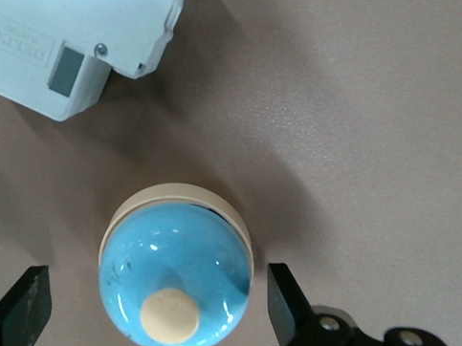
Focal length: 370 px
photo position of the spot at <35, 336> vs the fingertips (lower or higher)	lower
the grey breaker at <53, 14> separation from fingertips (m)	0.114
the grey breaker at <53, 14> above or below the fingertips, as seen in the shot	above
